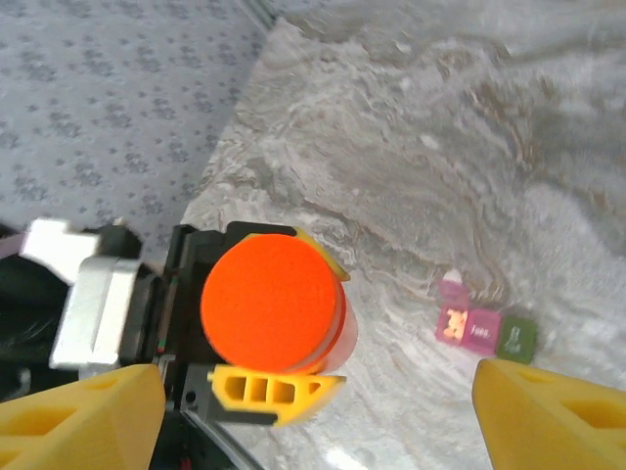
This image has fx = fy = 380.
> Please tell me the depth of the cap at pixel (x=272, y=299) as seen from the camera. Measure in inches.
5.3in
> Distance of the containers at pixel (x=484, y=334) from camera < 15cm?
no
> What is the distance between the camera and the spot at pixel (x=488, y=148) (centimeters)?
43.9cm
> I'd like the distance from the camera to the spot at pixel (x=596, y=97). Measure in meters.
0.392m
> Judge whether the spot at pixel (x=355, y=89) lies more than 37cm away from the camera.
yes
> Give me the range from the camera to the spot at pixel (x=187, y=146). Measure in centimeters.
78.4cm
